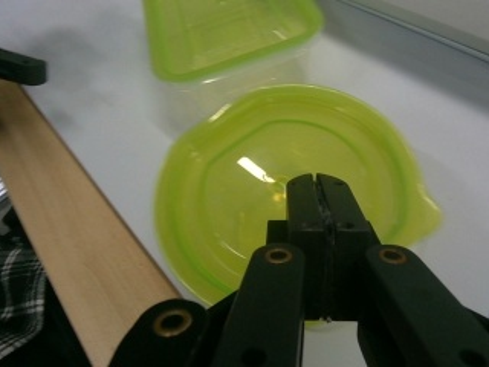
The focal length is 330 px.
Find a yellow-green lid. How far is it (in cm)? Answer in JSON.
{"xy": [295, 130], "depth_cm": 15.5}
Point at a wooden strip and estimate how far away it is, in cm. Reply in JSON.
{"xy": [110, 282], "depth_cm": 19.2}
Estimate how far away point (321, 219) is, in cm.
8.4
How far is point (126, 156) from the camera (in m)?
0.236
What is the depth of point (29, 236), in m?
0.218
